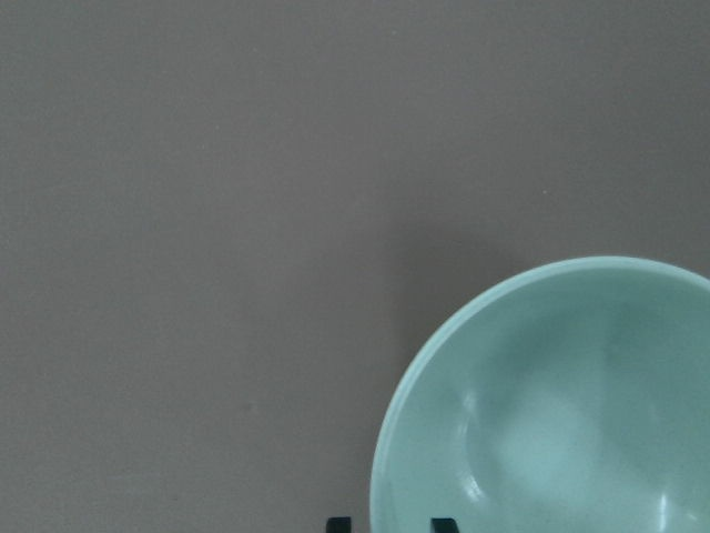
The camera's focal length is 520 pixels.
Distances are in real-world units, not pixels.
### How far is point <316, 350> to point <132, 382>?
about 68 mm

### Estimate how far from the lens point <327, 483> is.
about 190 mm

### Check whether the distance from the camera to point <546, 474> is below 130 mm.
no

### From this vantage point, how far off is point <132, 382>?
about 187 mm

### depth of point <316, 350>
about 191 mm

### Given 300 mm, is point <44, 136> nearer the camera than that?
yes

